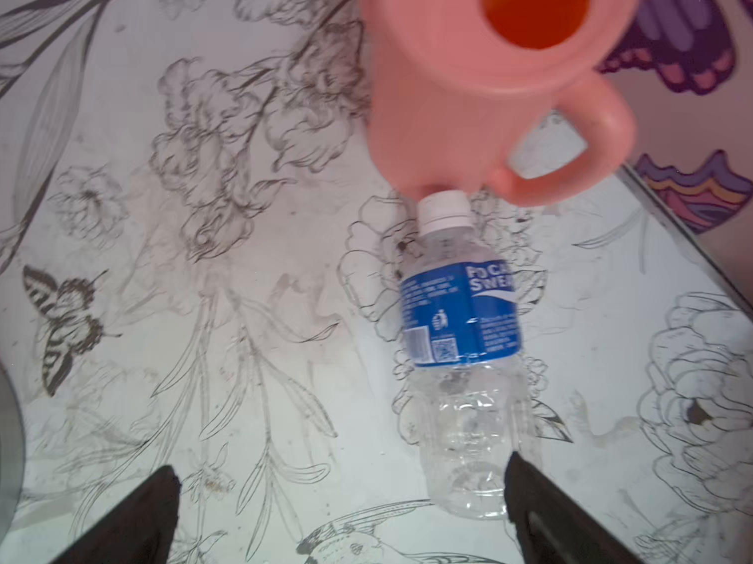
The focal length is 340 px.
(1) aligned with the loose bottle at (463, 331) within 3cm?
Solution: no
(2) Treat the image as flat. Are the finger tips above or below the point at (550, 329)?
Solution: below
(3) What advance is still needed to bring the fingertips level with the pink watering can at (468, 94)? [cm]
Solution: 7.8cm
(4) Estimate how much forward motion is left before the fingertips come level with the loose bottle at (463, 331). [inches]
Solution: 3.3in
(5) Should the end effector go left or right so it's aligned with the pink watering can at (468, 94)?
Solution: right
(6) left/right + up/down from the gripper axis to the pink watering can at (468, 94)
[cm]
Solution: right: 4.5cm, then up: 9.4cm
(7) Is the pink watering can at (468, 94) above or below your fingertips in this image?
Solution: above
